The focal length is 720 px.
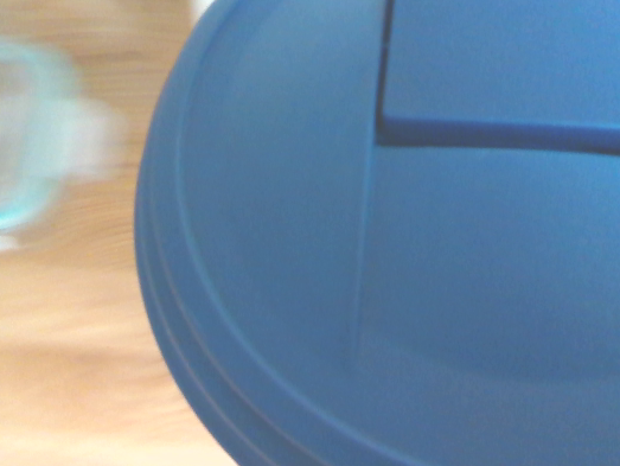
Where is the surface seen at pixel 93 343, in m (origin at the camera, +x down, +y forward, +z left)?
(0.060, 0.389, 0.118)

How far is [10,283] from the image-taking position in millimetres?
400

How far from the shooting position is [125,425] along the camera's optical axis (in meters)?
0.372

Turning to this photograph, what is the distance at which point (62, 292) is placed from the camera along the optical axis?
39.9cm

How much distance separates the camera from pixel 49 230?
1.340 feet

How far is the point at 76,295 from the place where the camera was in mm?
398

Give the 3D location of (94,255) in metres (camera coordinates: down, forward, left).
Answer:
(0.013, 0.405, 0.122)

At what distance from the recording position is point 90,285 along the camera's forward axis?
15.75 inches

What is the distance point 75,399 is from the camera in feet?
1.242

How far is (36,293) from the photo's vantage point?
0.399 metres

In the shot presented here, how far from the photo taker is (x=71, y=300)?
398 mm
